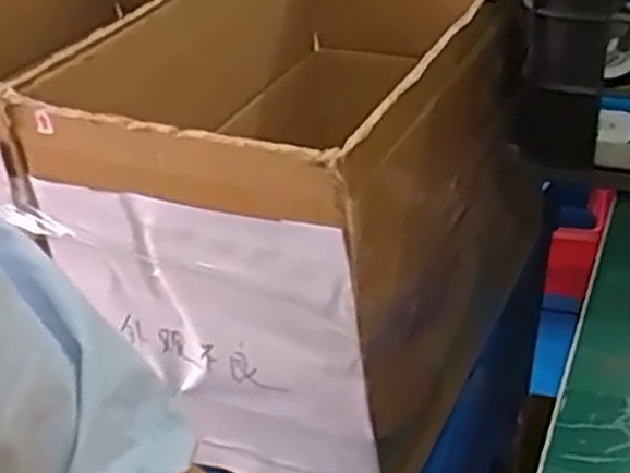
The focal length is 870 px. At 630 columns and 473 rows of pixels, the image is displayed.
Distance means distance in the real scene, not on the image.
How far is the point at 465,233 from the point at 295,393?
167mm

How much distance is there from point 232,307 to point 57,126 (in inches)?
5.32

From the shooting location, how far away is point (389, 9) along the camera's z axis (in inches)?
28.83

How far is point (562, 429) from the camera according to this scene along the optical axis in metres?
0.378

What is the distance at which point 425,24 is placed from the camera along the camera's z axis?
728mm

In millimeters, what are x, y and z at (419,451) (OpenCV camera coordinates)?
(68, 141, 563)

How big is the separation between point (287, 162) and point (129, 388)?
0.156 metres

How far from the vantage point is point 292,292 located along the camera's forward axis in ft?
1.511

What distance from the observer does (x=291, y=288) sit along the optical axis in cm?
45.9

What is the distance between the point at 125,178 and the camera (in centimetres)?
47.5

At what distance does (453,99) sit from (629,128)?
0.352 ft

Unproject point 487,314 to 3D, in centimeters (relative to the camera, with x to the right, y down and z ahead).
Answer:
(13.5, 6.1, 66.6)

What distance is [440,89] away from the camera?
0.506 meters

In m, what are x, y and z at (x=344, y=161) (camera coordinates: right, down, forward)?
(0.015, -0.035, 0.411)

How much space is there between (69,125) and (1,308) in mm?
245

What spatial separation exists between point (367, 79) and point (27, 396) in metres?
0.583

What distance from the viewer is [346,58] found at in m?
0.784

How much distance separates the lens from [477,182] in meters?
0.589
